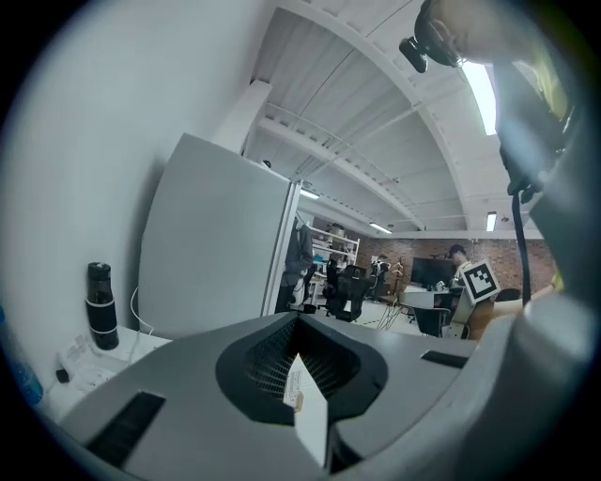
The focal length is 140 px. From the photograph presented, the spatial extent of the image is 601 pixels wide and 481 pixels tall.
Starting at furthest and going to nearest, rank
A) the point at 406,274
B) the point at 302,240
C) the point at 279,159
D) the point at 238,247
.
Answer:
1. the point at 406,274
2. the point at 279,159
3. the point at 302,240
4. the point at 238,247

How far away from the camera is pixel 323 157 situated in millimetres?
2043

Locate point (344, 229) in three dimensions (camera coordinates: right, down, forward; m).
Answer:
(1.291, -0.321, 4.131)

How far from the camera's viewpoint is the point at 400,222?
3818 millimetres

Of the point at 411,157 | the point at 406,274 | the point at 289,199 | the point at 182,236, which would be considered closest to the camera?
the point at 182,236

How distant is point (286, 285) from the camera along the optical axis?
131.2 cm

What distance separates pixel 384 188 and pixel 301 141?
1990mm

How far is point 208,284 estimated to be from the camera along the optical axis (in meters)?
0.448

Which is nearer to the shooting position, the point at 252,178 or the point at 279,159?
the point at 252,178

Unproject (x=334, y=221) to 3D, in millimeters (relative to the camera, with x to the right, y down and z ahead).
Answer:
(1019, -579, 4188)

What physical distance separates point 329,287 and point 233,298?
2283mm

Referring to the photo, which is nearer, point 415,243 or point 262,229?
point 262,229

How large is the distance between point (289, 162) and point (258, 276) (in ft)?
8.969

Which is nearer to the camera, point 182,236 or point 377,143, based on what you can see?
point 182,236

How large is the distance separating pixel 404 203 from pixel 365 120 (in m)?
2.483

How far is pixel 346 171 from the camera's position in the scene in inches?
87.65

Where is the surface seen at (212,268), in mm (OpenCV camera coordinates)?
(-317, 100, 458)

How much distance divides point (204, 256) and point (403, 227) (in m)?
5.229

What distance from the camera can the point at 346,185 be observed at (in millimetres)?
3041

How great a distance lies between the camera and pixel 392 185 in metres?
2.498

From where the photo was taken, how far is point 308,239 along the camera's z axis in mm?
1329

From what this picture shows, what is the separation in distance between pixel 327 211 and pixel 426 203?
2.619 m

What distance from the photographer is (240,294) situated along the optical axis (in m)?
0.525
